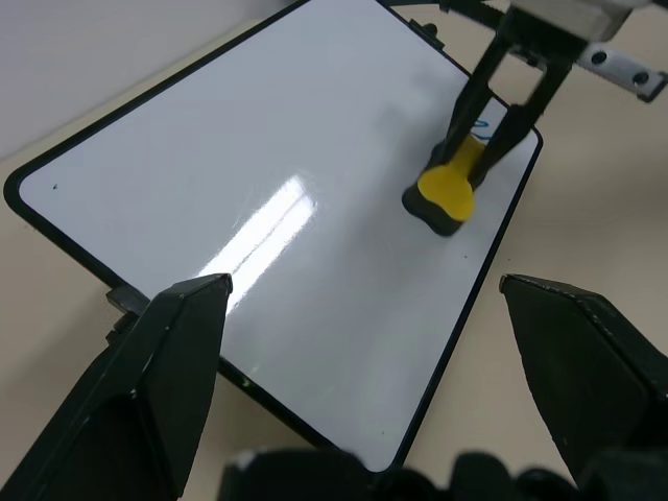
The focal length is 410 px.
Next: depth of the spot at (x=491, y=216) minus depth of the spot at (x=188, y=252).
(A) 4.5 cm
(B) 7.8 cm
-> B
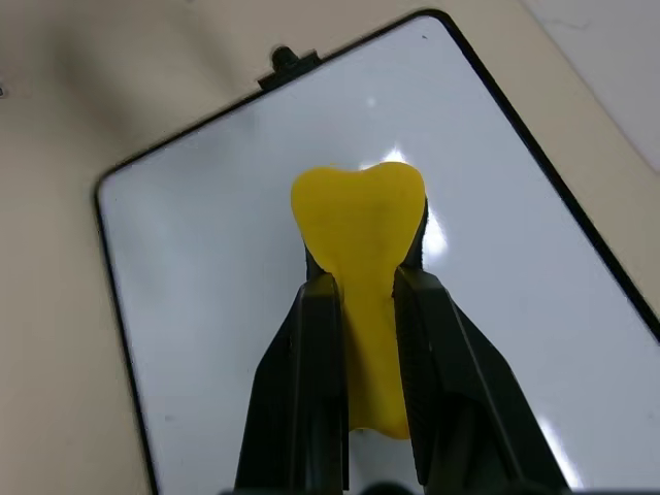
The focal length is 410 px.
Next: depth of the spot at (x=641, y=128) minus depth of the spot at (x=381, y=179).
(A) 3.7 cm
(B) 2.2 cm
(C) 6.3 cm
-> C
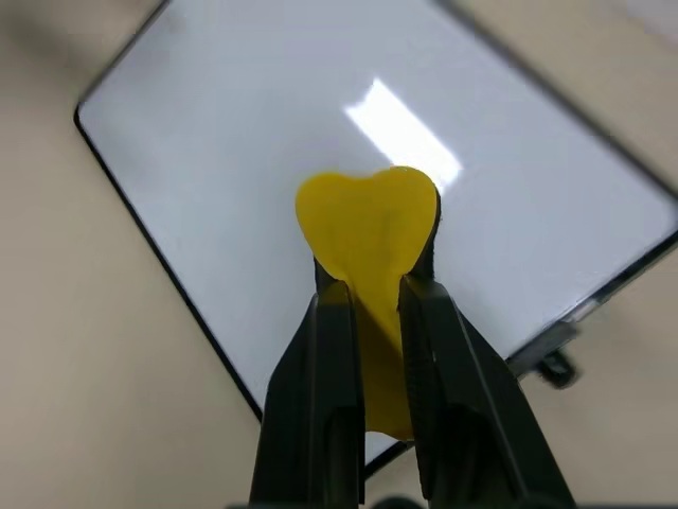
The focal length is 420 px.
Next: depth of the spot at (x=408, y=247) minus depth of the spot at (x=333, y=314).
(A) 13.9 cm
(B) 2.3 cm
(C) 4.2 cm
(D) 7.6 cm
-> B
